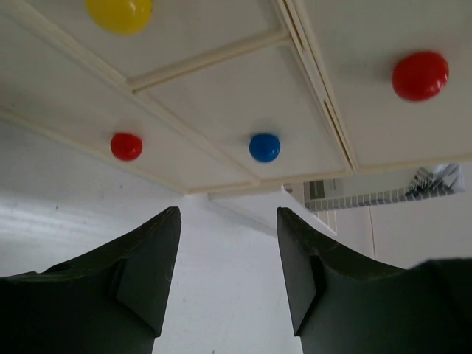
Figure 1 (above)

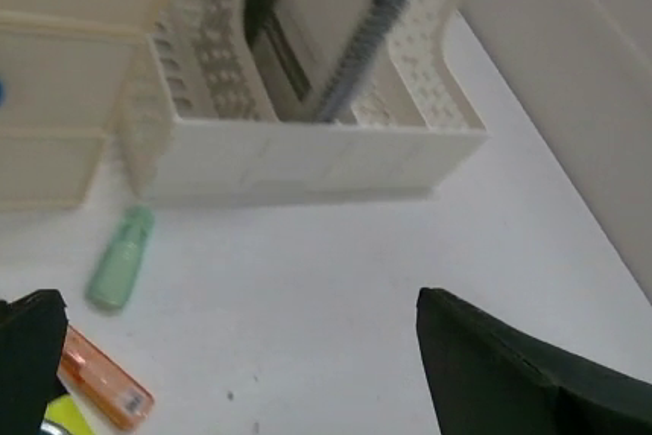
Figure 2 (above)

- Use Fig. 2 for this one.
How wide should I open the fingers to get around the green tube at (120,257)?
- 2.7 cm
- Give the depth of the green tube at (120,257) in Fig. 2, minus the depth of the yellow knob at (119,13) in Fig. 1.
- 32.8 cm
